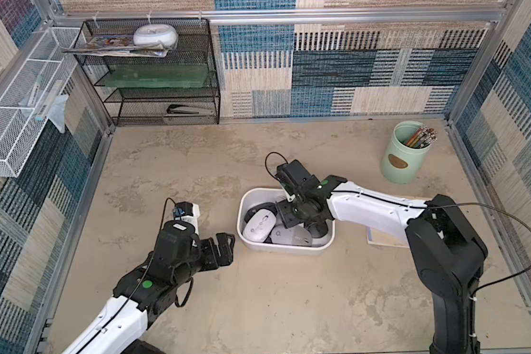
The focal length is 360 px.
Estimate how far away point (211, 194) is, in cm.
105.3
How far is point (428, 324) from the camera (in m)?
0.822
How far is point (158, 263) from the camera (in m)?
0.622
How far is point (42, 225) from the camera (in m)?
0.908
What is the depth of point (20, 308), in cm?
82.9
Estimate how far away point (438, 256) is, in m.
0.506
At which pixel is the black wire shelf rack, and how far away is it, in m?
(134, 95), 1.171 m
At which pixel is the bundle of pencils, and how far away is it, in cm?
(423, 136), 93.9 cm
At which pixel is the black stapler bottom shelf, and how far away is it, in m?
(186, 109), 1.105 m
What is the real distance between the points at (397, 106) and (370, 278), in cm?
62.1
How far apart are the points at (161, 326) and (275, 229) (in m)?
0.343
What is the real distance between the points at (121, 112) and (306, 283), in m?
0.760
